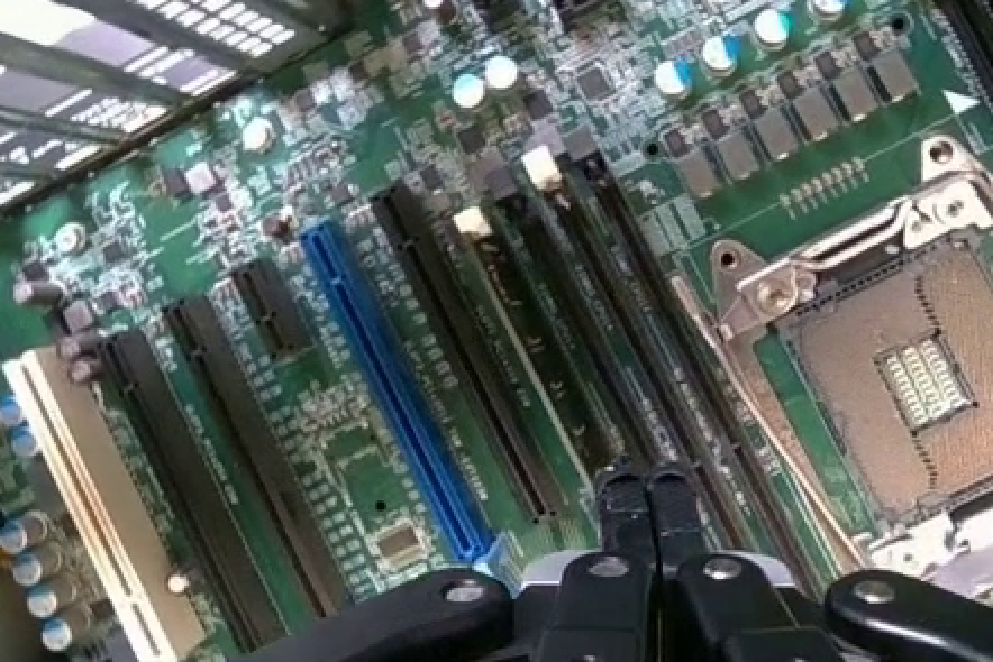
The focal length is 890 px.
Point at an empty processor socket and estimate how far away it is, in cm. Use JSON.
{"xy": [926, 375], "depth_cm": 21.1}
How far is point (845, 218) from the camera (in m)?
0.213
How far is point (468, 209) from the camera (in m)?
0.202
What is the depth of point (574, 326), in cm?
21.6
